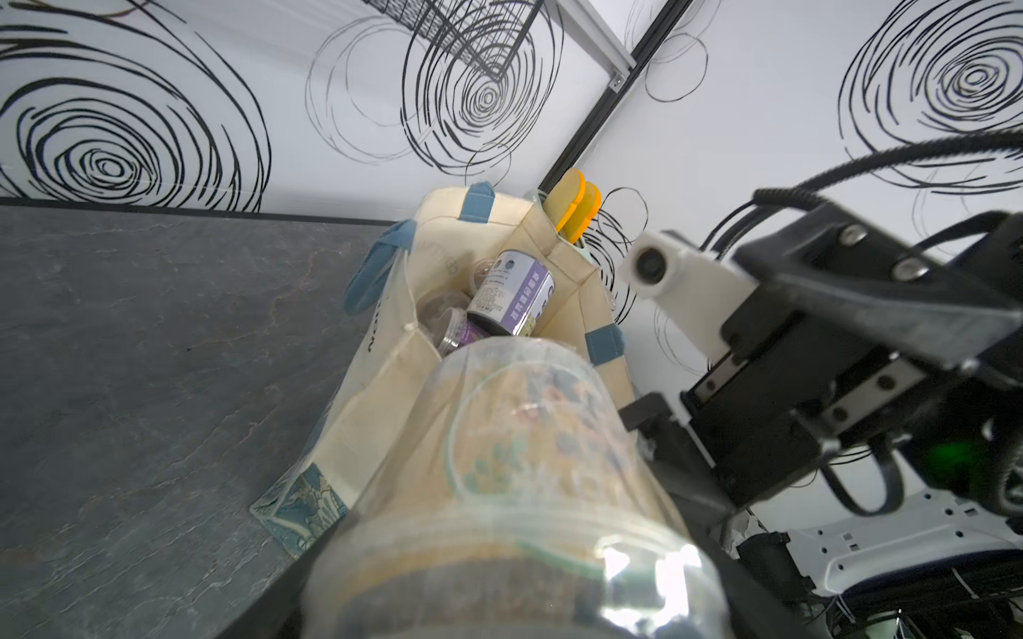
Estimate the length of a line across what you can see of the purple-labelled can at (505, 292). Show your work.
True span ≈ 7.0 cm
Edge pixels: (484, 280), (542, 313)
Apparent span = √((542 − 484)² + (313 − 280)²) = 67 px
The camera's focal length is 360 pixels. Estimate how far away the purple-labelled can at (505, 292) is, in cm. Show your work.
Distance from the camera = focal length × true span / apparent span = 360 × 7.0 / 67 = 37.6 cm
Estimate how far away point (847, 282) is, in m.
0.113
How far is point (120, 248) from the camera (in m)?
0.356
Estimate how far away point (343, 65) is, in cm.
45.6
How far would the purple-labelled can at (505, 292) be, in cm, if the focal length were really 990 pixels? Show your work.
Distance from the camera = focal length × true span / apparent span = 990 × 7.0 / 67 = 103.4 cm
